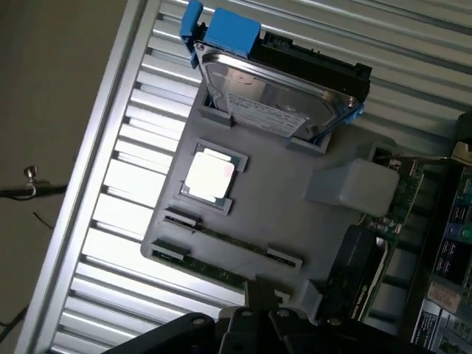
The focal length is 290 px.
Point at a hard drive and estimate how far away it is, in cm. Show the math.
Position in the image: (279, 88)
Edges: (189, 49), (355, 116)
Apparent span = √((355 - 189)² + (116 - 49)²) = 179 px
Real span ≈ 11.0 cm
Distance = focal length · real span / apparent span = 290 · 11.0 / 179 = 17.8 cm
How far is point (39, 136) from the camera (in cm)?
122.3
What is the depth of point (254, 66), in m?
0.16
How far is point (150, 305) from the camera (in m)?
0.31
